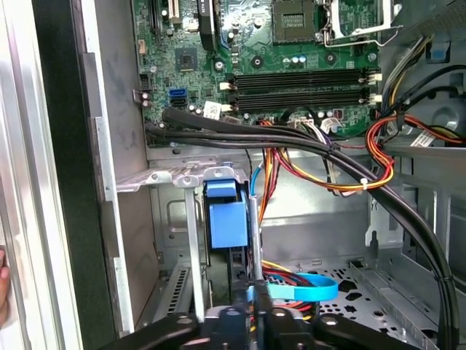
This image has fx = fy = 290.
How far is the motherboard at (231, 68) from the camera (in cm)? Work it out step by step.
True span ≈ 24.0 cm
Edges: (138, 68), (377, 68)
Apparent span = 377 − 138 = 239 px
Distance = focal length × true span / apparent span = 290 × 24.0 / 239 = 29.1 cm
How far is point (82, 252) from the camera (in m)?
0.15
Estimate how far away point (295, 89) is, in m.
0.29
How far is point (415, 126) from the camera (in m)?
0.27
